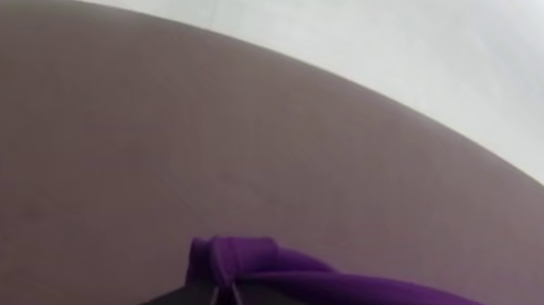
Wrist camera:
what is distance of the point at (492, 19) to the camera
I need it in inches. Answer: 14.0
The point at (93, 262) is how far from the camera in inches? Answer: 6.0
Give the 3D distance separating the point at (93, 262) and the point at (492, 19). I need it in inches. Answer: 18.6
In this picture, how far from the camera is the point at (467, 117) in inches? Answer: 18.7
